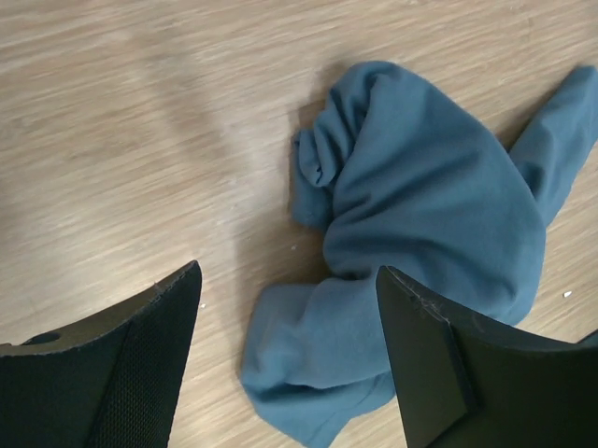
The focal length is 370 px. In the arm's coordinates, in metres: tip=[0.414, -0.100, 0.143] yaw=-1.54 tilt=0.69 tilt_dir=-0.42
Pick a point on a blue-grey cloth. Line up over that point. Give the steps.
Blue-grey cloth: at (412, 189)
Going straight down, the gripper lands at: (233, 208)
Gap right in the image ≈ 0.097 m
Gap up in the image ≈ 0.019 m
Image right, in the arm's axes = (cos(yaw), sin(yaw)) = (cos(-1.54), sin(-1.54)) = (0.031, -1.000)
Image up, in the arm's axes = (-sin(yaw), cos(yaw)) = (1.000, 0.031)
Move = gap right × image right + gap up × image up = 0.097 × (0.031, -1.000) + 0.019 × (1.000, 0.031) = (0.022, -0.096) m
New position = tip + move = (0.414, -0.100) + (0.022, -0.096) = (0.436, -0.196) m
Distance to move = √(0.022² + (-0.096)²) = 0.098 m
Lined up to begin with (within 0.02 m)? 0.098 ≥ 0.02, so no
